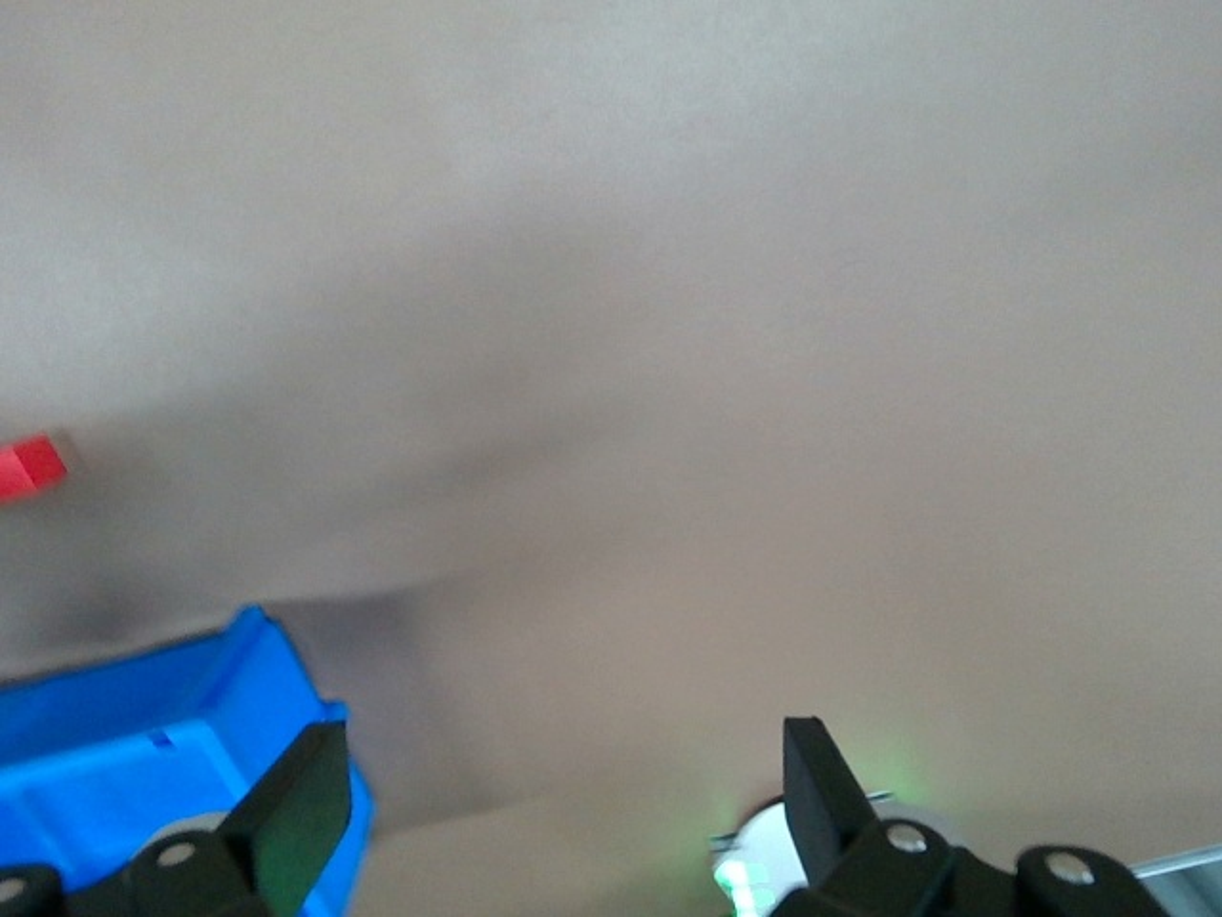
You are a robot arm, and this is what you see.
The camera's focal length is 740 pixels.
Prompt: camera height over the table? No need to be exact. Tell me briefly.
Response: The camera is at 542 mm.

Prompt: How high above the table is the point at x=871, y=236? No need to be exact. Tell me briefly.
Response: It's 0 mm up.

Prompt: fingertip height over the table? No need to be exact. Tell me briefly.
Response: I'd estimate 414 mm.

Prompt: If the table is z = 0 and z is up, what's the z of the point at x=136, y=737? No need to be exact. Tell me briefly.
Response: It's 153 mm up.

